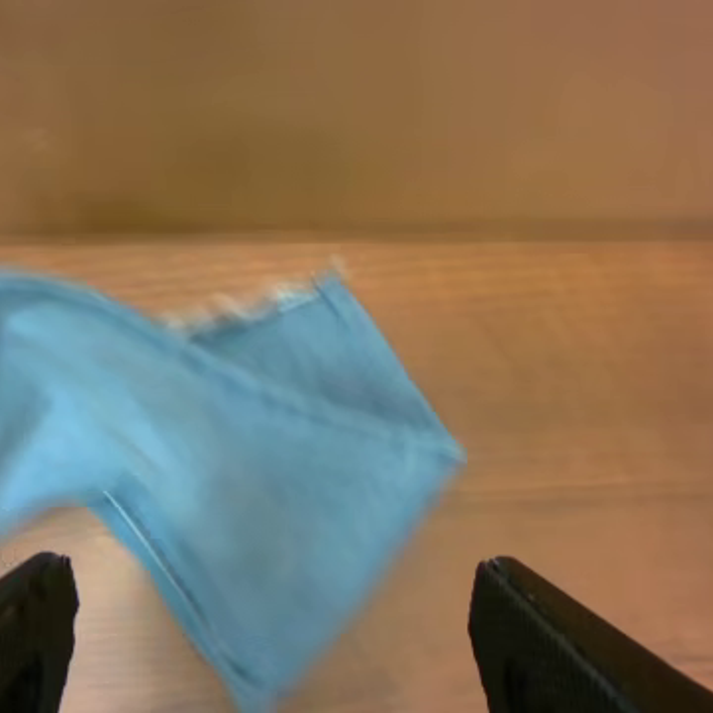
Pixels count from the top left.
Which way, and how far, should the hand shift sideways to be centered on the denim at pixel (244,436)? 1.7 centimetres to the left
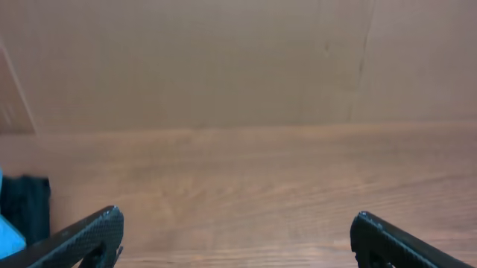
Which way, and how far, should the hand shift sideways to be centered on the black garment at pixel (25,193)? 27.2 centimetres to the left
